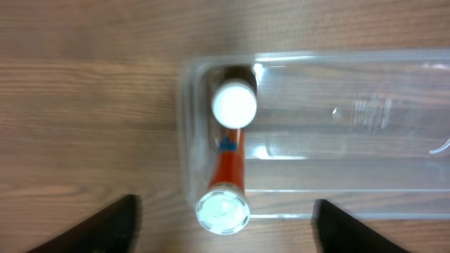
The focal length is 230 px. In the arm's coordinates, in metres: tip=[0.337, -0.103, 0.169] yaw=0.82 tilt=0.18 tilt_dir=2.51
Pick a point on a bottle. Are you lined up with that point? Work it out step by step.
Bottle: pixel (223, 206)
Spot straight below the gripper: (228, 114)
Gap right in the picture ≈ -0.001 m
Gap up in the picture ≈ -0.028 m
Picture right, in the arm's axes = (cos(yaw), sin(yaw)) = (cos(0.82), sin(0.82)) = (0.682, 0.731)
Picture up, in the arm's axes = (-sin(yaw), cos(yaw)) = (-0.731, 0.682)
Move = gap right × picture right + gap up × picture up = -0.001 × (0.682, 0.731) + (-0.028) × (-0.731, 0.682) = (0.020, -0.020) m
Goal = tip + move = (0.337, -0.103) + (0.020, -0.020) = (0.357, -0.123) m
Length of the move = √(0.020² + (-0.020)²) = 0.028 m
Lined up (within 0.02 m)? 0.028 ≥ 0.02, so no
